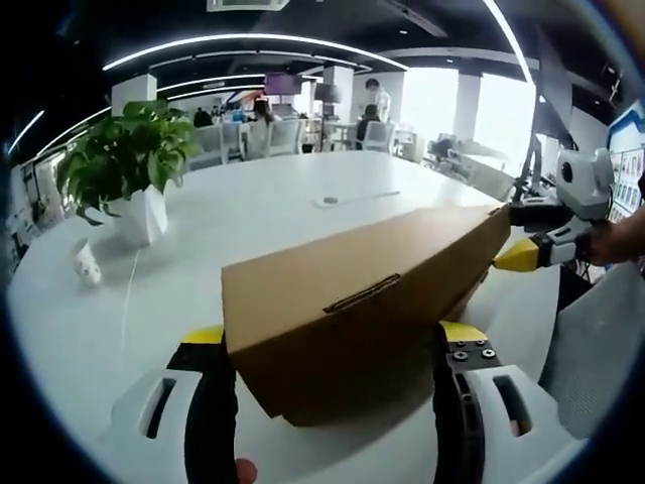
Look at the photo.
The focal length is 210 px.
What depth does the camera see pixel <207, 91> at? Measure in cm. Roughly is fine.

419 centimetres or so.

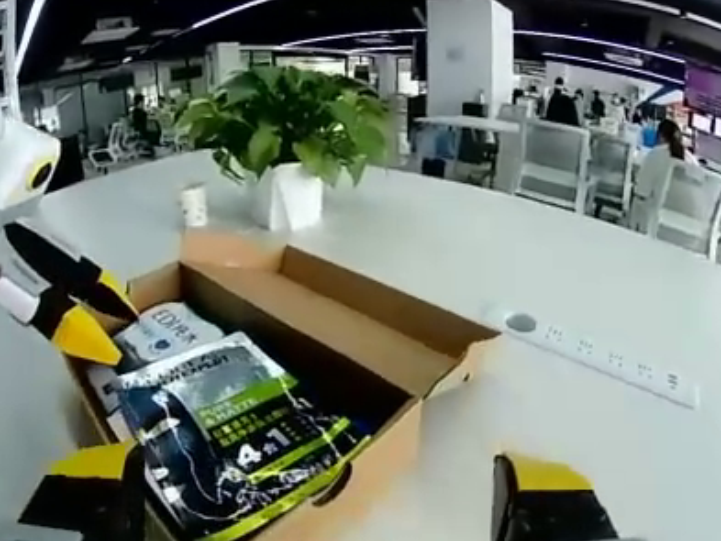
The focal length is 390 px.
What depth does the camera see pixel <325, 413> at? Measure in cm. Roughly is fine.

23 centimetres or so.

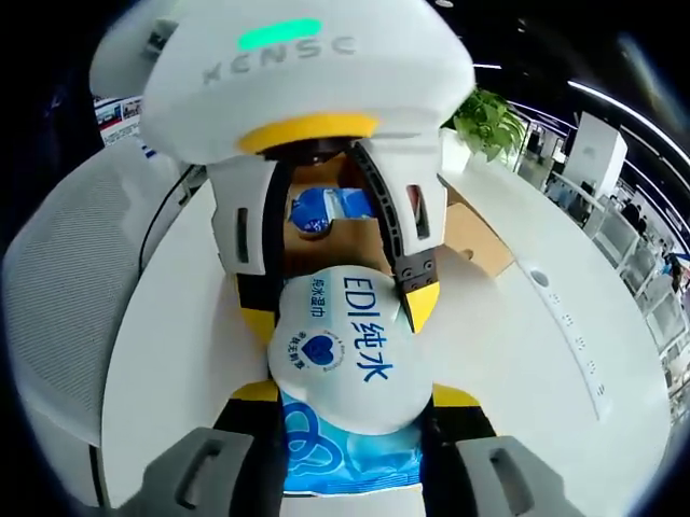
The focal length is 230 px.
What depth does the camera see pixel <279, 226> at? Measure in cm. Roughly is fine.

10 centimetres or so.

